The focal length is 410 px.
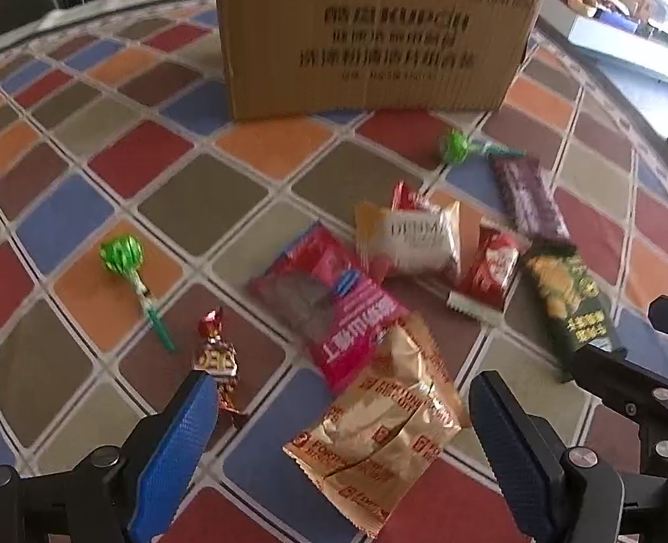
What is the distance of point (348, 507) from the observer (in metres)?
0.139

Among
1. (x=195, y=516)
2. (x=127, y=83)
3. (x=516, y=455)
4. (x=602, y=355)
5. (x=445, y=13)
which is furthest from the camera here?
(x=127, y=83)

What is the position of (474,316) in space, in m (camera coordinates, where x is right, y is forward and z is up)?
(0.076, 0.210, -0.024)

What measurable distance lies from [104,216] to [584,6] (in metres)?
2.451

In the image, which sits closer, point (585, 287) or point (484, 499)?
point (484, 499)

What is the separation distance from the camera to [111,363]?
7.38 inches

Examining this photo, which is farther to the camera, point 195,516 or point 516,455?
point 195,516

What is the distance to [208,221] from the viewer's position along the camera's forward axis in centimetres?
24.0

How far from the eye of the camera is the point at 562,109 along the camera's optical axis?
1.121 feet

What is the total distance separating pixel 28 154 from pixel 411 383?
356 millimetres

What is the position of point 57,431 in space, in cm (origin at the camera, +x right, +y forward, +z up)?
(-14.5, 16.4, -8.3)

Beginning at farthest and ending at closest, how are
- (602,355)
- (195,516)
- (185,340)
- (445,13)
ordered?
(445,13) > (185,340) > (195,516) > (602,355)

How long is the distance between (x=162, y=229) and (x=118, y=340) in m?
0.076

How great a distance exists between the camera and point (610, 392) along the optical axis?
11.7 cm

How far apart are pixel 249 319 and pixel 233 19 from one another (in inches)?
7.21

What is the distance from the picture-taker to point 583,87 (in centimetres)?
38.0

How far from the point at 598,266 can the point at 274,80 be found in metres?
0.261

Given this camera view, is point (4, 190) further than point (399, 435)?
Yes

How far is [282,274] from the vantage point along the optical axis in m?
0.208

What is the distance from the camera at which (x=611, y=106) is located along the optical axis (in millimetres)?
364

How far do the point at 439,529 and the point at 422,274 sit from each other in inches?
5.37

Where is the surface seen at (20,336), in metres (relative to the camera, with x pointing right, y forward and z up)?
(-0.189, 0.189, -0.039)

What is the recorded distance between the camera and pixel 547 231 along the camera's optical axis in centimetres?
23.7
